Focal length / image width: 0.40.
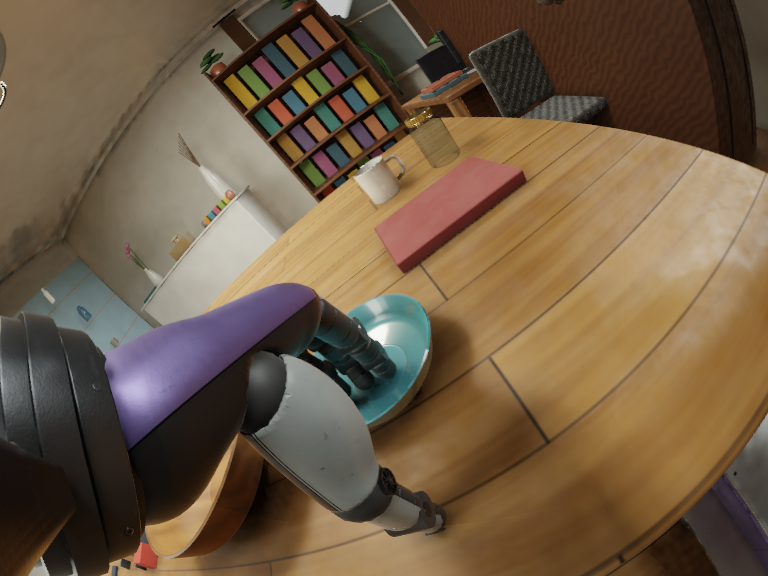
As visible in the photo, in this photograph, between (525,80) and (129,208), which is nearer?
(525,80)

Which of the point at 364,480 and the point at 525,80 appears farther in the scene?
the point at 525,80

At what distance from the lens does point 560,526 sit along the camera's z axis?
0.143m

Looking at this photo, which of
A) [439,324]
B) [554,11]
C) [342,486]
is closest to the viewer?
[342,486]

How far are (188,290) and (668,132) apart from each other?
4443 mm

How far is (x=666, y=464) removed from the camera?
0.120 m

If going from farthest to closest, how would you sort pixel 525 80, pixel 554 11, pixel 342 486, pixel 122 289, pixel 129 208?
pixel 122 289 → pixel 129 208 → pixel 525 80 → pixel 554 11 → pixel 342 486

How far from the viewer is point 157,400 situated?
0.223 feet

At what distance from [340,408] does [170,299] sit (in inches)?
163.06

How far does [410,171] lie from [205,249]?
3.127m

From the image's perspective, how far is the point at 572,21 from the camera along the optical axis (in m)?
0.762

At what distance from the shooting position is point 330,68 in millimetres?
2702

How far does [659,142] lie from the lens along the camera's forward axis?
29.5 cm

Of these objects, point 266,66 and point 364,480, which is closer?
point 364,480

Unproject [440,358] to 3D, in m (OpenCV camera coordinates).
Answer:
(0.062, 0.077, 0.324)

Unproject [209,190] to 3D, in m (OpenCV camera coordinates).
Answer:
(-2.344, -1.310, 3.510)

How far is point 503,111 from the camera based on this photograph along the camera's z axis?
4.174 ft

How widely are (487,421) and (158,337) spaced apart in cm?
25.1

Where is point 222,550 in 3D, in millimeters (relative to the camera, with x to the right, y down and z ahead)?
(-231, 376, 279)

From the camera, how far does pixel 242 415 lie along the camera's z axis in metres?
0.100

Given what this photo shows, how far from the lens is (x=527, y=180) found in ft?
1.463

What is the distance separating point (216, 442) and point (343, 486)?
0.223 ft

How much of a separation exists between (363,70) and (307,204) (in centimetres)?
191.5
